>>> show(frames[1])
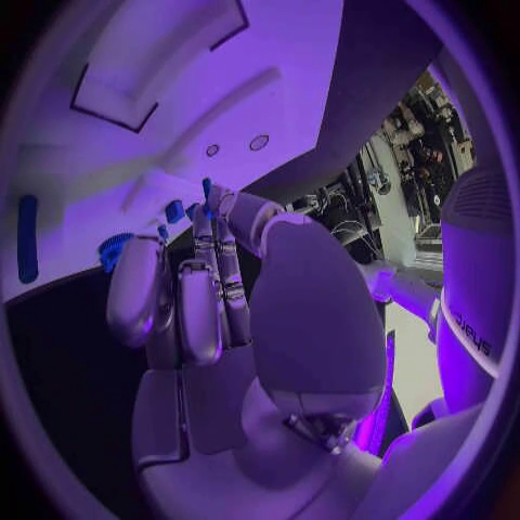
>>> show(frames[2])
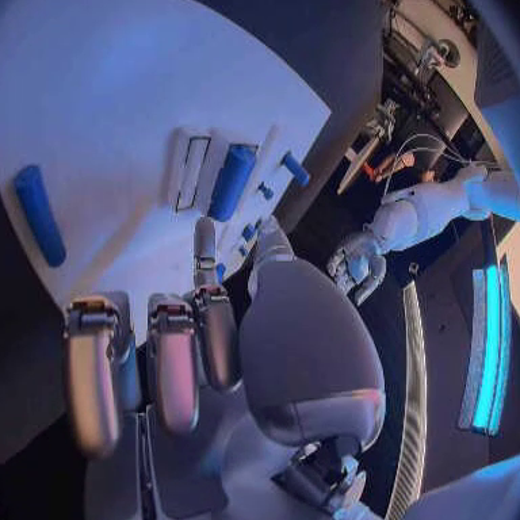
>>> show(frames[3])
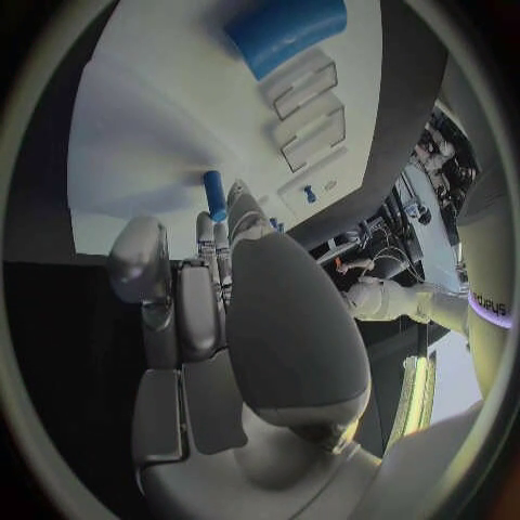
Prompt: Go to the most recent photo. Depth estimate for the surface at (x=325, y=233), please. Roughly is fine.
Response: Around 537 millimeters

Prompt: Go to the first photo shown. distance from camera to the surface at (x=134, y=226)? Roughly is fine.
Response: Around 157 millimeters

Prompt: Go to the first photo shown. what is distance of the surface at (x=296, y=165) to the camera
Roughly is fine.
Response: Around 256 millimeters

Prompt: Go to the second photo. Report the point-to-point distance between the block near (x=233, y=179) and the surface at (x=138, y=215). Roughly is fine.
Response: Around 82 millimeters

